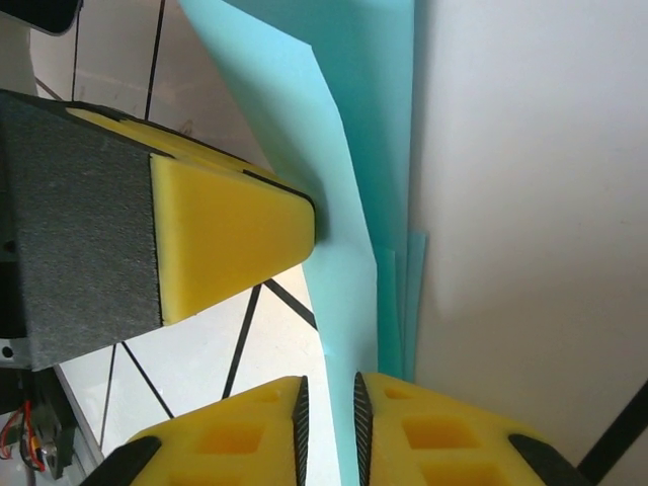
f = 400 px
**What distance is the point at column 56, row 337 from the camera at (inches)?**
around 3.3 in

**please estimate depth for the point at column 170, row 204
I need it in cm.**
around 7.8 cm

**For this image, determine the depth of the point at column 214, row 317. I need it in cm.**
around 16.0 cm

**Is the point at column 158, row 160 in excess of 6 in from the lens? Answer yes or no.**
no

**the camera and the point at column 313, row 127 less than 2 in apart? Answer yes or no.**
no

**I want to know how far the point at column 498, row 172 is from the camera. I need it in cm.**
around 8.3 cm

